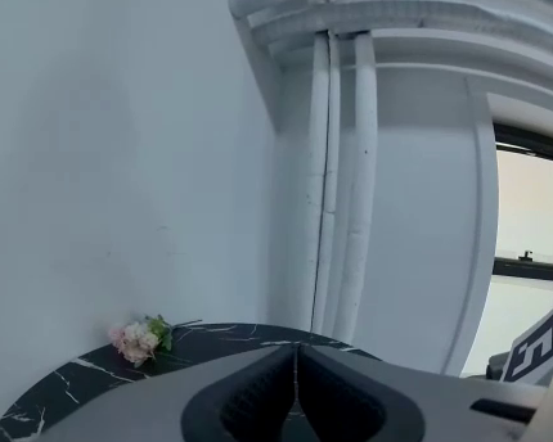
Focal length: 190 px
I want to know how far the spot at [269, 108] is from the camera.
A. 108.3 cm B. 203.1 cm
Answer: A. 108.3 cm
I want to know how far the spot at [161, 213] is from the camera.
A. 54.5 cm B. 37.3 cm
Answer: A. 54.5 cm
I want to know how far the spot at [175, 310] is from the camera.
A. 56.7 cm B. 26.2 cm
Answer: A. 56.7 cm
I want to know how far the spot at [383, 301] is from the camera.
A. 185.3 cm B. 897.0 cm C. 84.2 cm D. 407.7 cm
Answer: C. 84.2 cm
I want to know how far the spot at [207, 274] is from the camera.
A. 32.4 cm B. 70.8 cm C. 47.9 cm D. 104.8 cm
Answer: B. 70.8 cm
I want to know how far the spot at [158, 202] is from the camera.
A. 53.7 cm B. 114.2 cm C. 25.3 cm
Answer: A. 53.7 cm
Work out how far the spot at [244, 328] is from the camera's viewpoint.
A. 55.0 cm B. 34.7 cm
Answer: A. 55.0 cm
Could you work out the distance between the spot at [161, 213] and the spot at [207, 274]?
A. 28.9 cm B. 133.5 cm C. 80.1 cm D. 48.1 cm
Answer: A. 28.9 cm
